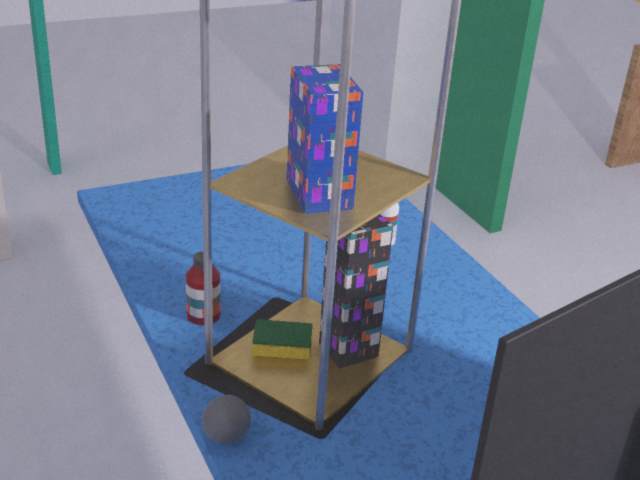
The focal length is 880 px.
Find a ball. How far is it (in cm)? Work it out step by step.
Position in the image: (226, 419)
Edges: (226, 395), (226, 444)
Span in pixels = 444 - 395 = 49 px
Physical span ≈ 6.5 cm
Depth = focal length * physical span / span in pixels = 880 * 6.5 / 49 = 116.7 cm
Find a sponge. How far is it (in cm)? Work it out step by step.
Position in the image: (282, 339)
Edges: (253, 337), (311, 341)
Span in pixels = sqrt((311 - 253)^2 + (341 - 337)^2) = 58 px
Physical span ≈ 9.0 cm
Depth = focal length * physical span / span in pixels = 880 * 9.0 / 58 = 136.6 cm
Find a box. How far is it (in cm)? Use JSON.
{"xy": [359, 292], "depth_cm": 129.9}
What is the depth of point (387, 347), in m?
1.413
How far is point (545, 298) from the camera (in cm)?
311.0
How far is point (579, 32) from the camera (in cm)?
580.7
